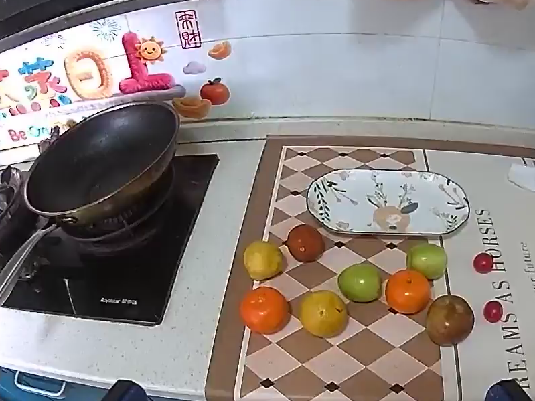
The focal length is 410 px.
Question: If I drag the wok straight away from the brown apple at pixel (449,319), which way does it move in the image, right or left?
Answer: left

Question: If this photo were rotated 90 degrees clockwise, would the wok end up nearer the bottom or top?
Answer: top

